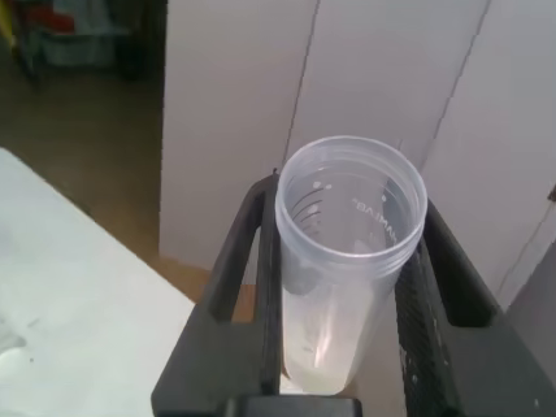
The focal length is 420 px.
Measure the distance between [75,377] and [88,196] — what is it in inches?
68.67

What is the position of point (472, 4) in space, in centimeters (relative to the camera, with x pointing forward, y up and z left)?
(84.5, 42.0, -40.0)

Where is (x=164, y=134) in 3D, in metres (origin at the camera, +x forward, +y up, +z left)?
(1.386, 0.240, 0.366)

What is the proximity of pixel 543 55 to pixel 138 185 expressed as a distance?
1.880 m

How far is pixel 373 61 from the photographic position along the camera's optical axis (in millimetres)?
997

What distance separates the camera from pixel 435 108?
95.6cm

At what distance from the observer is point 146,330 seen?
0.492 m

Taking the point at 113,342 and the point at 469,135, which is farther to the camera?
the point at 469,135

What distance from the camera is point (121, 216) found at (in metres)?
1.932

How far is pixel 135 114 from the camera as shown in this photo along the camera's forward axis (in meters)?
2.799

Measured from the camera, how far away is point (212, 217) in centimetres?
149.8

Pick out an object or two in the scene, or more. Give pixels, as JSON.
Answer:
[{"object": "tube", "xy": [344, 285]}]

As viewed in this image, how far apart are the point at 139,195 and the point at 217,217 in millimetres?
758

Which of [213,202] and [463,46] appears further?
[213,202]

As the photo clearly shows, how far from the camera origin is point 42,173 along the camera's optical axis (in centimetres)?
212.6

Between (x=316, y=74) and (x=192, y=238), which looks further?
(x=192, y=238)

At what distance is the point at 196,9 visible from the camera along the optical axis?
44.89 inches

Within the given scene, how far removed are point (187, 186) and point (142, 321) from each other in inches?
39.07
